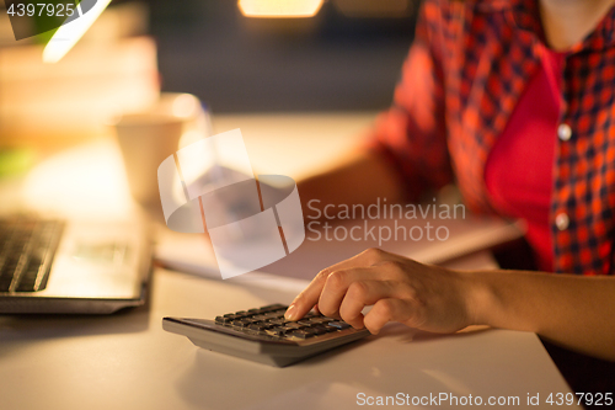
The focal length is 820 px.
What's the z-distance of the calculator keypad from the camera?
That's 23.2 inches.
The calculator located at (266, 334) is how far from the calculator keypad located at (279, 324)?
Approximately 0.9 inches.
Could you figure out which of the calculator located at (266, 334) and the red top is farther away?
The red top is deeper.
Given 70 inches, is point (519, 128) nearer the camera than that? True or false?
true
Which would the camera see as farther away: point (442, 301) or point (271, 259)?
It's point (271, 259).
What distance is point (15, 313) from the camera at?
It's roughly 24.6 inches from the lens.
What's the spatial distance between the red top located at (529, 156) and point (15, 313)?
They're about 20.7 inches apart.
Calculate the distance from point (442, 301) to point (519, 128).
It comes to 13.3 inches.
